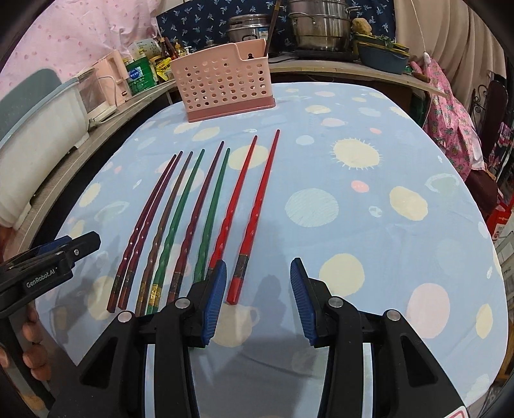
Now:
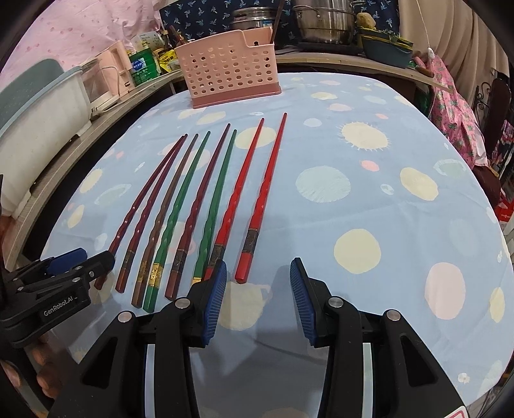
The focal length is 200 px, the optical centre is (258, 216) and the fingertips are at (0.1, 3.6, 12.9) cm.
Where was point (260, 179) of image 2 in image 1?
[251, 203]
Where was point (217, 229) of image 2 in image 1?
[210, 253]
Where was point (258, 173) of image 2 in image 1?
[249, 196]
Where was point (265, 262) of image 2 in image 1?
[254, 287]
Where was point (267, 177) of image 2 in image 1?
[258, 201]
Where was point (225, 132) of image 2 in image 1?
[219, 151]
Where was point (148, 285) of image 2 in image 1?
[149, 304]
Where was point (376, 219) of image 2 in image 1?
[362, 243]
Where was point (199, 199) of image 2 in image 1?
[194, 222]
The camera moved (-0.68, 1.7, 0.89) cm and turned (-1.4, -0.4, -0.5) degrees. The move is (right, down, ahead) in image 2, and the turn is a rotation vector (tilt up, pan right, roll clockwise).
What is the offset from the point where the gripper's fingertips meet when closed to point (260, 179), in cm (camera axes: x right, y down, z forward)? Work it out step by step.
In image 1: (251, 203)
Lens distortion: small
Without the rotation = (251, 203) rotated by (1.4, 0.4, 0.5) degrees = (253, 198)
Parallax in y = 198 - 179 = 19 px
Pixels from centre = 198 - 216 = -18 px
Depth = (focal length × move down - pixels from centre × move ahead) / parallax = (200 × 1.7 - (-18) × 0.89) / 19 = (340 - (-16.02)) / 19 = 356.02 / 19 = 18.7 cm
Right of the camera = (x - centre x) × depth / focal length = (260 - 258) × 18.7 / 200 = 0.2 cm
Down from the camera = (y - centre y) × depth / focal length = (179 - 216) × 18.7 / 200 = -3.5 cm
From the fingertips = (right, down, depth) - fingertips = (0.2, -3.5, 18.7) - (0.1, 3.6, 12.9) = (0.1, -7.1, 5.8) cm
Between the fingers? no
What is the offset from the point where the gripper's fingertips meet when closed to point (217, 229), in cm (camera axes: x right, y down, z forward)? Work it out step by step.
In image 1: (210, 253)
Lens distortion: small
Without the rotation = (210, 253) rotated by (1.4, 0.4, 0.5) degrees = (211, 248)
Parallax in y = 248 - 229 = 19 px
Pixels from centre = 248 - 216 = 32 px
Depth = (focal length × move down - pixels from centre × move ahead) / parallax = (200 × 1.7 - 32 × 0.89) / 19 = (340 - 28.48) / 19 = 311.52 / 19 = 16.4 cm
Right of the camera = (x - centre x) × depth / focal length = (217 - 258) × 16.4 / 200 = -3.4 cm
Down from the camera = (y - centre y) × depth / focal length = (229 - 216) × 16.4 / 200 = 1.1 cm
From the fingertips = (right, down, depth) - fingertips = (-3.4, 1.1, 16.4) - (0.1, 3.6, 12.9) = (-3.5, -2.5, 3.5) cm
Between the fingers? no
